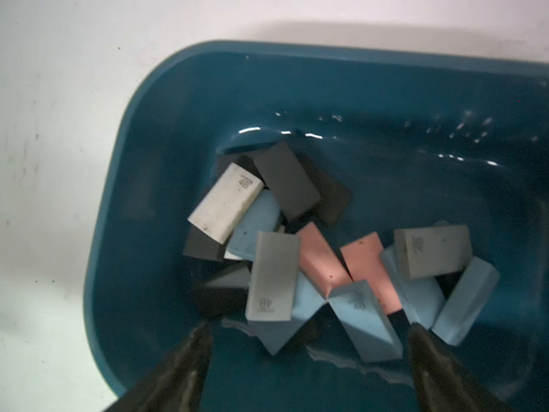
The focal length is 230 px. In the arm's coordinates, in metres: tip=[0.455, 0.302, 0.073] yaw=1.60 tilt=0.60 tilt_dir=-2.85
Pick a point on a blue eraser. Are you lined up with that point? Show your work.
Blue eraser: pixel (351, 299)
Spot straight below the gripper: (318, 304)
Error right in the picture ≈ 0.019 m
Error up in the picture ≈ 0.005 m
Picture right, in the arm's axes = (cos(yaw), sin(yaw)) = (cos(1.60), sin(1.60)) = (-0.029, 1.000)
Picture up, in the arm's axes = (-sin(yaw), cos(yaw)) = (-1.000, -0.029)
Move = error right × picture right + error up × picture up = 0.019 × (-0.029, 1.000) + 0.005 × (-1.000, -0.029) = (-0.006, 0.019) m
New position = tip + move = (0.455, 0.302) + (-0.006, 0.019) = (0.449, 0.321) m
Distance to move = √((-0.006)² + 0.019²) = 0.01992 m
Lined up (within 0.02 m)? 0.01992 < 0.02, so yes
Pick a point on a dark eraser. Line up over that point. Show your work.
Dark eraser: pixel (296, 195)
Spot straight below the gripper: (318, 304)
Error right in the picture ≈ -0.013 m
Error up in the picture ≈ 0.061 m
Picture right, in the arm's axes = (cos(yaw), sin(yaw)) = (cos(1.60), sin(1.60)) = (-0.029, 1.000)
Picture up, in the arm's axes = (-sin(yaw), cos(yaw)) = (-1.000, -0.029)
Move = error right × picture right + error up × picture up = -0.013 × (-0.029, 1.000) + 0.061 × (-1.000, -0.029) = (-0.061, -0.015) m
New position = tip + move = (0.455, 0.302) + (-0.061, -0.015) = (0.394, 0.287) m
Distance to move = √((-0.061)² + (-0.015)²) = 0.063 m
Lined up to begin with (within 0.02 m)? 0.063 ≥ 0.02, so no
